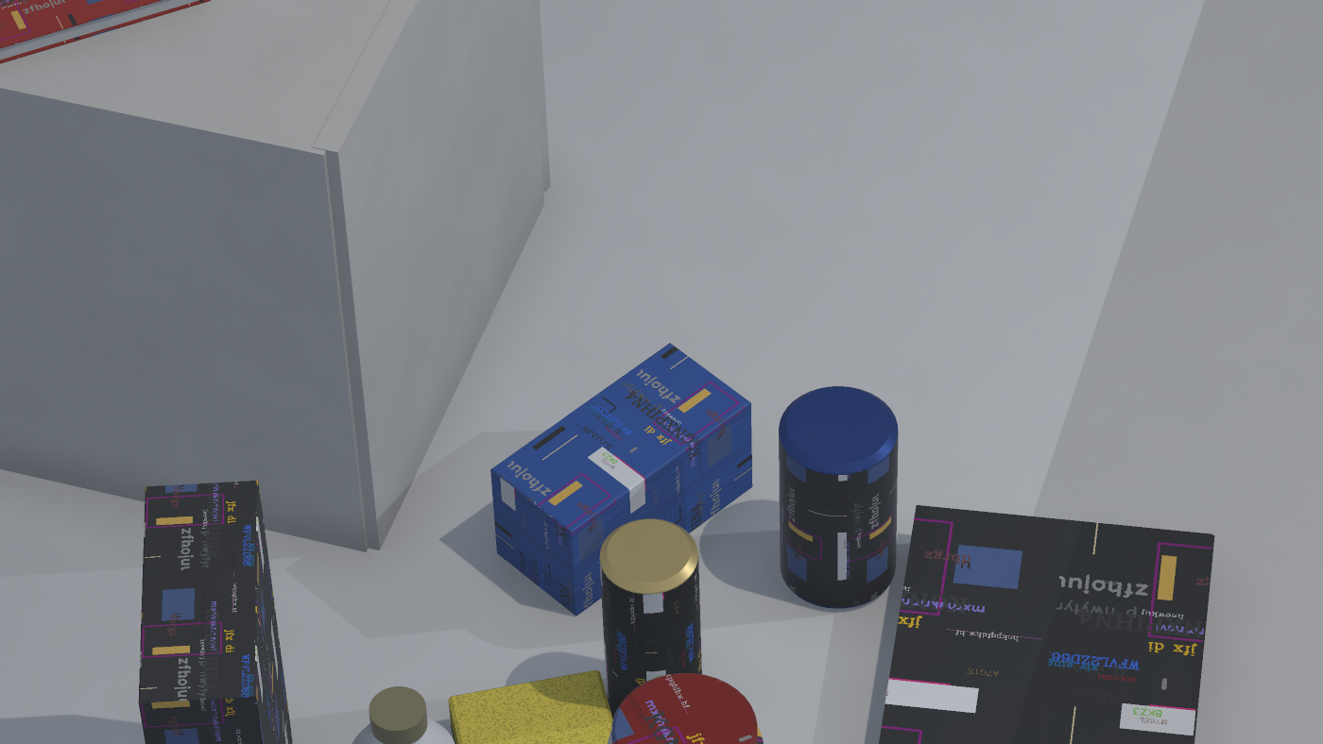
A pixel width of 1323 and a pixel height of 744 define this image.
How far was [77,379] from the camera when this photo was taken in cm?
265.8

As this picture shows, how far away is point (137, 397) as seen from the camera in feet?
8.704

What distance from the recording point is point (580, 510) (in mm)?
2609

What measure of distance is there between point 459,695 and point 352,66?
354mm

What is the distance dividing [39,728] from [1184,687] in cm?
63.6

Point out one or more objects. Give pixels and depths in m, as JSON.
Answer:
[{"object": "can", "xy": [649, 605], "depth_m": 2.499}]

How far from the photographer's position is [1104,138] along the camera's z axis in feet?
9.546

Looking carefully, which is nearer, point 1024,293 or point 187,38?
point 187,38

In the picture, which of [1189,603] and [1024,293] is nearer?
[1189,603]

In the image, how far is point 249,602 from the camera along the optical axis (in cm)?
237.7

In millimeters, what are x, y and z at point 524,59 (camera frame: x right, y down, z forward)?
(-81, -186, 2770)

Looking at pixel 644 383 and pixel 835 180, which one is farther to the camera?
pixel 835 180

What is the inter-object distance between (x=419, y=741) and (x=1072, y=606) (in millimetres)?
397

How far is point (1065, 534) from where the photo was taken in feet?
8.677

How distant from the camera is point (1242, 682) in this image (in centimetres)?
260.7

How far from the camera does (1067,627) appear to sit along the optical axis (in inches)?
102.28

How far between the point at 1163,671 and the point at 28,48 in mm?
707

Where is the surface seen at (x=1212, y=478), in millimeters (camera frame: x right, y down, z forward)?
(320, 62, 2712)
